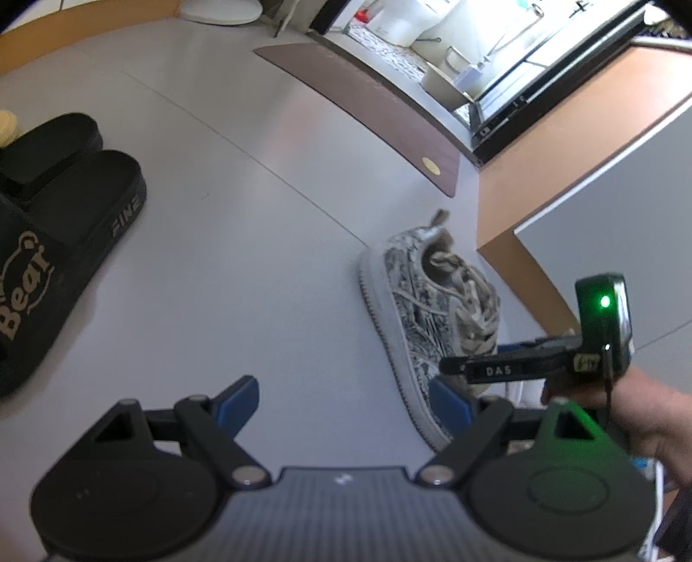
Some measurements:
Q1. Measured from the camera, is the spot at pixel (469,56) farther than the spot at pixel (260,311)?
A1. yes

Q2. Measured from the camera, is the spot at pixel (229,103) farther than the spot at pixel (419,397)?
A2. yes

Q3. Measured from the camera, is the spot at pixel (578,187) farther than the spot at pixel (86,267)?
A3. yes

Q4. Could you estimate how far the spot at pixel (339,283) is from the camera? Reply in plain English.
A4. 38 centimetres or so.

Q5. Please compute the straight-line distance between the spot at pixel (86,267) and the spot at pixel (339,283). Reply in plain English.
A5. Roughly 27 centimetres.

